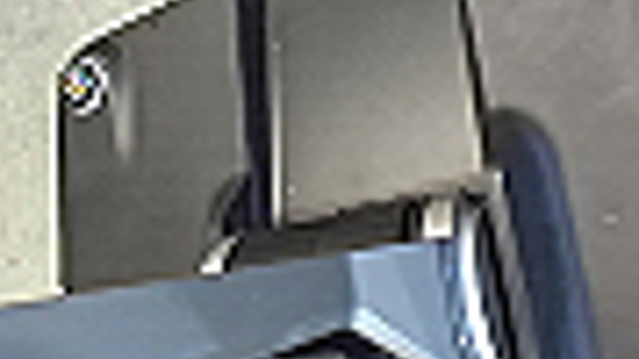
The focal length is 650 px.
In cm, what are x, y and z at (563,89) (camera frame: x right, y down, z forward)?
(15.0, -5.5, 40.2)

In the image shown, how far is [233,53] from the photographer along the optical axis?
1.802 ft

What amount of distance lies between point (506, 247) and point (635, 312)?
0.079 m

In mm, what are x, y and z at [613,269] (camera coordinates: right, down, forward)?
(166, 51, 369)

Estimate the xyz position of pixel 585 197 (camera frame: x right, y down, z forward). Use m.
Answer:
(0.155, 0.011, 0.383)

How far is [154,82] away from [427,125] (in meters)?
0.255

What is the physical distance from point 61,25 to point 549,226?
88.2 centimetres

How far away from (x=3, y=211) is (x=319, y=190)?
2.483 ft

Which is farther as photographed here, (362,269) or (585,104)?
(585,104)

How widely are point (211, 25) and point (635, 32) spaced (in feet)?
1.097

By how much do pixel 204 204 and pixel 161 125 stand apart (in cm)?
9.0

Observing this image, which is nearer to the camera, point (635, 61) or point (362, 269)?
point (362, 269)

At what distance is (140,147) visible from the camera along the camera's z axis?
1.915 feet

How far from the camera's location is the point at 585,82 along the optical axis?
15.68 inches

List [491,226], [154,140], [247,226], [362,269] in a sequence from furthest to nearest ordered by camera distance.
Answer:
1. [154,140]
2. [247,226]
3. [491,226]
4. [362,269]

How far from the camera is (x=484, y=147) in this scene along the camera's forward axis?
43.5cm

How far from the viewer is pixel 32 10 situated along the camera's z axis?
1051 mm

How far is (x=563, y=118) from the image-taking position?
39.9cm

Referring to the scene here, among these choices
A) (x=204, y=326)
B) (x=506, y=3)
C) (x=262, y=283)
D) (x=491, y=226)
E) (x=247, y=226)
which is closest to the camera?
(x=204, y=326)

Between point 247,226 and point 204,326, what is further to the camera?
point 247,226

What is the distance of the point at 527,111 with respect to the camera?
40.9 centimetres

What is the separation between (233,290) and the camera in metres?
0.218

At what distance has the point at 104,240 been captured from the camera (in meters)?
0.593
